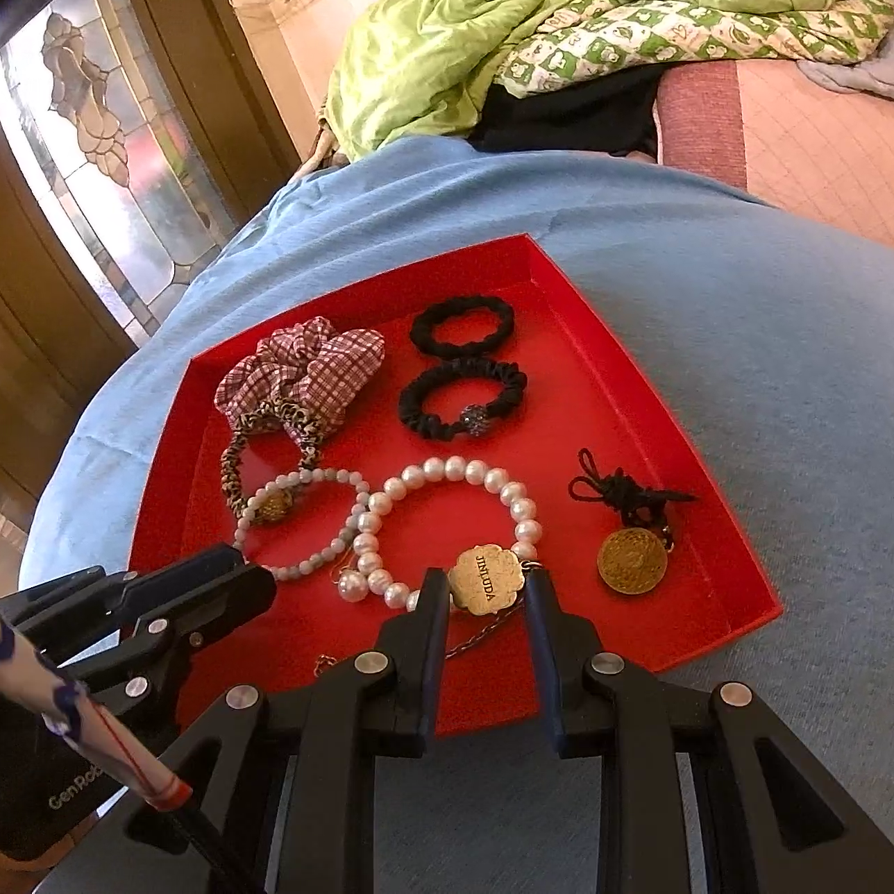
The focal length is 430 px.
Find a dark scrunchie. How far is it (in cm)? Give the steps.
Location: (473, 422)
Opposite edges: (398, 408), (524, 388)
Size in the image = sqrt((524 - 398)^2 + (408 - 388)^2) = 128 px
Actual size ≈ 5.9 cm
Depth = focal length * actual size / size in the image = 430 * 5.9 / 128 = 19.8 cm
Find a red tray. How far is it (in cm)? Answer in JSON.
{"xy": [588, 394], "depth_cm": 19.0}
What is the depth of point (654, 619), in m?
0.129
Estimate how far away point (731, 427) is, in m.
0.167
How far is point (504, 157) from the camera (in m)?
0.351
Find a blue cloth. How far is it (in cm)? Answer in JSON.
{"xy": [804, 407], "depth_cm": 16.3}
